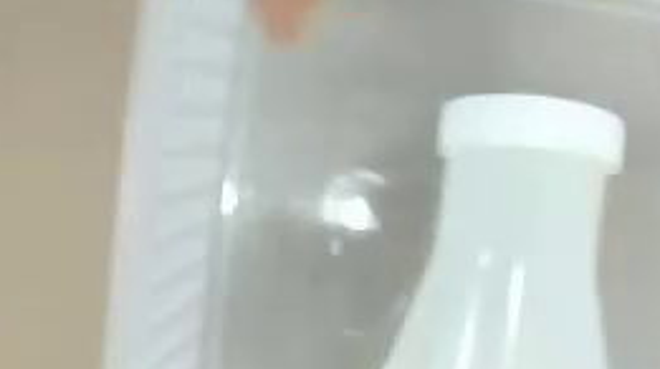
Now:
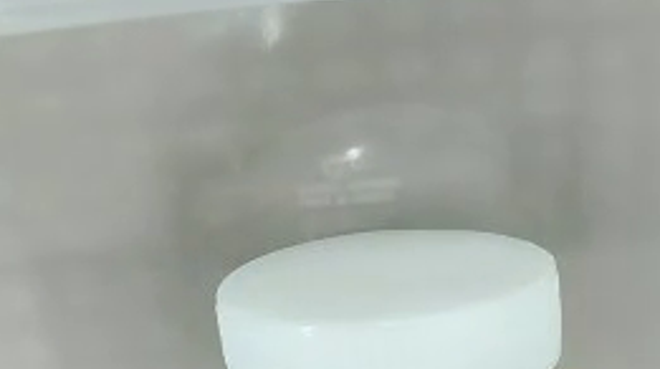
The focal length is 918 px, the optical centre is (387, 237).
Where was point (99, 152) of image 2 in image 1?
[399, 57]
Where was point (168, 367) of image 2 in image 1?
[394, 200]
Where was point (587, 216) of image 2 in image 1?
[656, 160]
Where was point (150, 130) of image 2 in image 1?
[432, 51]
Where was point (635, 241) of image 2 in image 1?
out of view
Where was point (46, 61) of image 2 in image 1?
out of view
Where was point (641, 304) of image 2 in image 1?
out of view
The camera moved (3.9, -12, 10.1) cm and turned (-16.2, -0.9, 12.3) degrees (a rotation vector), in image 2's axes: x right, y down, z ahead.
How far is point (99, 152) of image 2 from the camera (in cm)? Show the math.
Match in image 1: (399, 57)
Lens distortion: too large to triangulate
Depth: about 16.0 cm
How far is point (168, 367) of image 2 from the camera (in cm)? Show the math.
Match in image 1: (394, 200)
Lens distortion: small
With the camera's turn undone = (394, 200) rotated by (16.2, 0.9, -12.3) degrees = (372, -71)
Shift in y = -71 - 367 = -438 px
Pixels from centre = -71 - 237 = -308 px
Depth = (focal length * move down - pixels from centre * move ahead) / shift = (918 * (-12) - (-308) * 10.1) / (-438) = (-11016 - (-3110.8)) / (-438) = -7905.2 / (-438) = 18.0 cm
